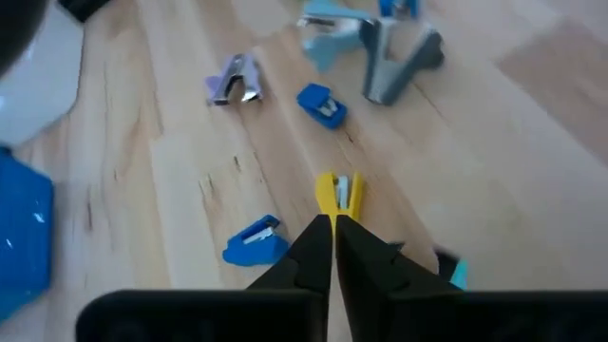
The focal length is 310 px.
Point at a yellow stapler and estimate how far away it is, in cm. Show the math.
Location: (338, 203)
Endpoints: (317, 202), (360, 202)
Size in pixels = 360 - 317 = 43 px
Real size: about 2.5 cm
Distance = focal length * real size / size in pixels = 310 * 2.5 / 43 = 18.0 cm
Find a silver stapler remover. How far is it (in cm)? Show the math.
Location: (239, 66)
Endpoints: (206, 82), (258, 76)
Size in pixels = sqrt((258 - 206)^2 + (82 - 76)^2) = 52 px
Real size: about 4.3 cm
Distance = focal length * real size / size in pixels = 310 * 4.3 / 52 = 25.6 cm
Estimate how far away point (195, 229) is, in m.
0.23
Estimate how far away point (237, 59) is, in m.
0.27
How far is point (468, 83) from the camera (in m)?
0.19
